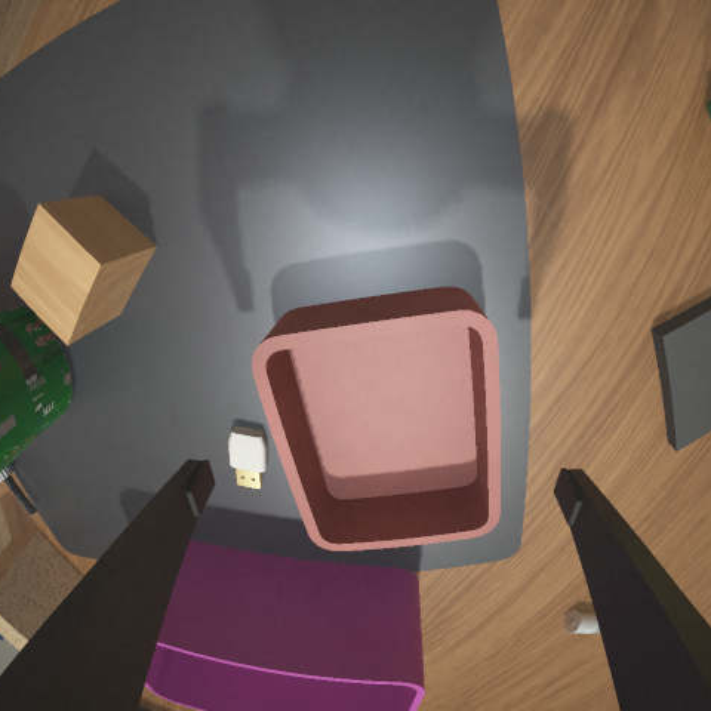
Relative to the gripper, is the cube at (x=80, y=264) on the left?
yep
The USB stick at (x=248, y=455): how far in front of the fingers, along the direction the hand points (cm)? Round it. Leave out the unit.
5
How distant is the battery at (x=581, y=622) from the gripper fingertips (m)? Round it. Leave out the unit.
0.24
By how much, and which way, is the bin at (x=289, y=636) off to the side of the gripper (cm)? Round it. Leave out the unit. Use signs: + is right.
-5
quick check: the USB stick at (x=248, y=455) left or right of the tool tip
left
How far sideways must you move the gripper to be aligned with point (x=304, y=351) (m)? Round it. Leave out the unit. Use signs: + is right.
-0.03
